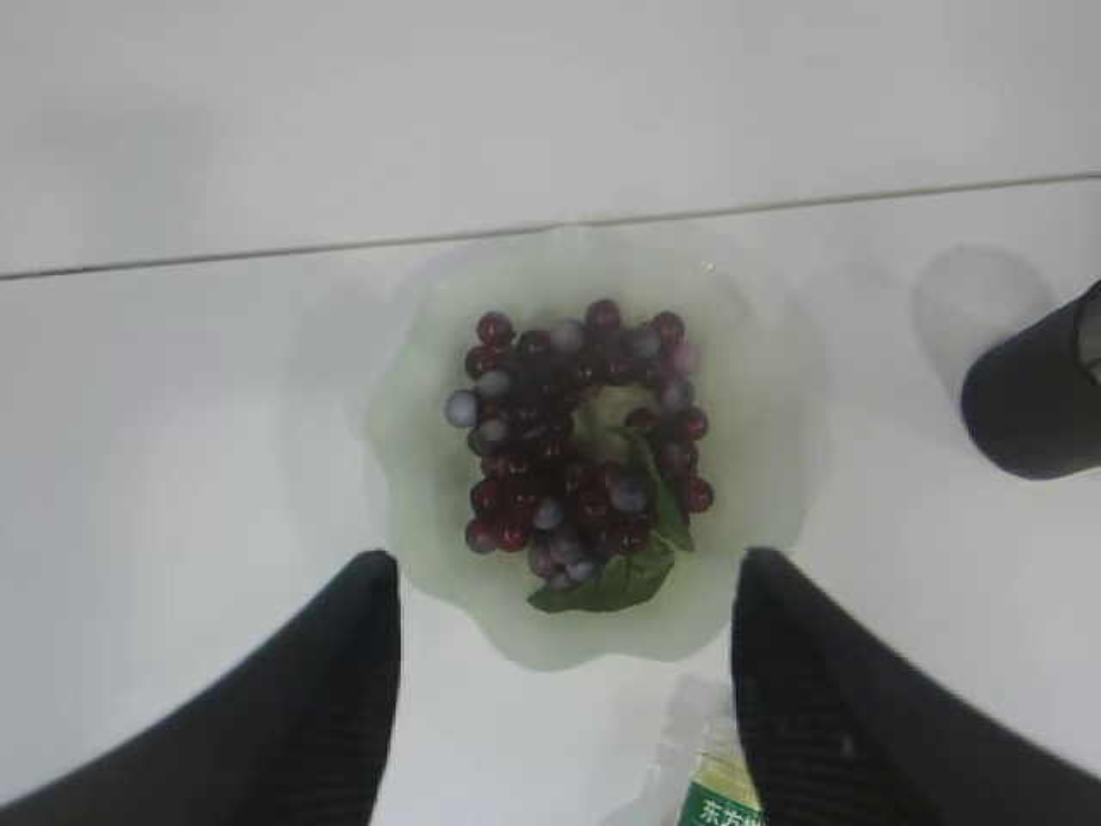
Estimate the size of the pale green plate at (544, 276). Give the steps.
Actual size ≈ 22.4 cm
Opposite edges: (571, 227), (606, 653)
Apparent size = √((606 − 571)² + (653 − 227)²) = 427 px
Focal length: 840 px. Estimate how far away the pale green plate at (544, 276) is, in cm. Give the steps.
Depth = focal length × actual size ÷ apparent size = 840 × 22.4 ÷ 427 = 44.1 cm
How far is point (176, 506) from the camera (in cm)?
45.6
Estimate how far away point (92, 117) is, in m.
0.519
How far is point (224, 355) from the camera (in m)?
0.480
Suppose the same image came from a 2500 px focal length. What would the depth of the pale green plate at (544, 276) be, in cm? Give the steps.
Depth = focal length × actual size ÷ apparent size = 2500 × 22.4 ÷ 427 = 131.1 cm
